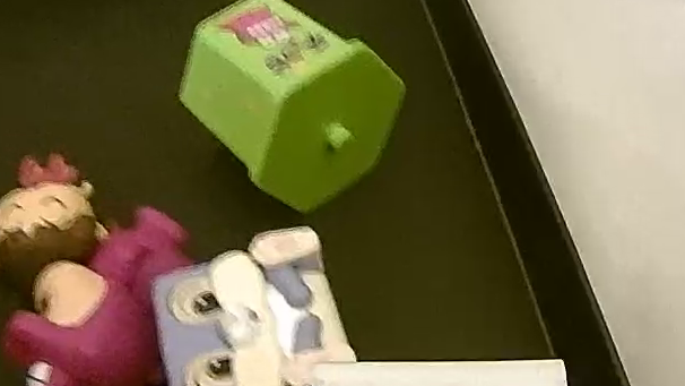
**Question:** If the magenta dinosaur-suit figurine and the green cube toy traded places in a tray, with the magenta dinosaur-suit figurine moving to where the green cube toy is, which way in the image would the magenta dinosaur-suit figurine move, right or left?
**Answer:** Right.

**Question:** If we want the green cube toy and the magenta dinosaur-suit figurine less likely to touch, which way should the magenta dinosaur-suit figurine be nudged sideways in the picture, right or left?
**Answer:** Left.

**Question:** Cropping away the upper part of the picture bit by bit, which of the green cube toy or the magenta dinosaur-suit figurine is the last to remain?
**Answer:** The magenta dinosaur-suit figurine.

